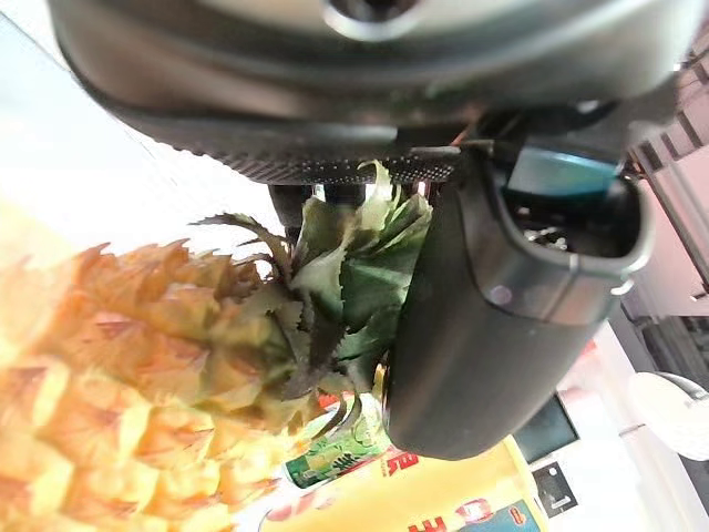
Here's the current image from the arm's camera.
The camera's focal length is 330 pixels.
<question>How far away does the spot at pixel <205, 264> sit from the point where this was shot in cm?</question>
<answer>About 8.3 centimeters.</answer>
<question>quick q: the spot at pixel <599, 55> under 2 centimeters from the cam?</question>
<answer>No.</answer>
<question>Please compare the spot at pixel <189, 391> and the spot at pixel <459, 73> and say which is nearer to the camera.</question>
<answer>The spot at pixel <459, 73>.</answer>
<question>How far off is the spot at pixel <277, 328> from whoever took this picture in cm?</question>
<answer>About 8.6 centimeters.</answer>
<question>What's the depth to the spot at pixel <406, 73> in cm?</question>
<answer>About 4.7 centimeters.</answer>
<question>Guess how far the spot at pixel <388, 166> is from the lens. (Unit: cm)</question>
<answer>About 7.9 centimeters.</answer>
